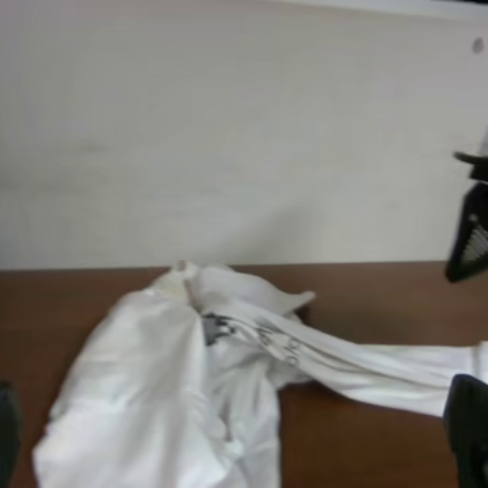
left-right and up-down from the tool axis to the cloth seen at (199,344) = 3.4 cm left, 19.2 cm down
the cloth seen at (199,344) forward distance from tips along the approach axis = 25.7 cm
